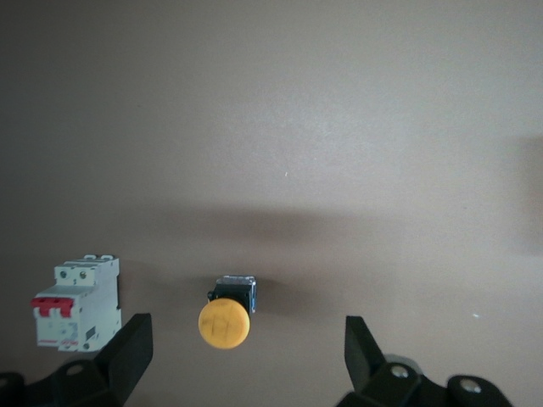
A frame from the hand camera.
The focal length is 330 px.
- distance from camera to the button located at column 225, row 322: 24.7 cm
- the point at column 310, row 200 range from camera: 31.2 cm
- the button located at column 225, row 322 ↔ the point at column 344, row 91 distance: 22.5 cm
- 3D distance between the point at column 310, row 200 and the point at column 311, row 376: 17.7 cm
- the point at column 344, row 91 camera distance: 30.3 cm
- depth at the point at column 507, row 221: 30.7 cm
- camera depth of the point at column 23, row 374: 34.0 cm
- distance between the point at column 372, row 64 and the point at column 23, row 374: 46.7 cm
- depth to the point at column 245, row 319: 24.7 cm
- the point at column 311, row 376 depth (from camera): 32.7 cm
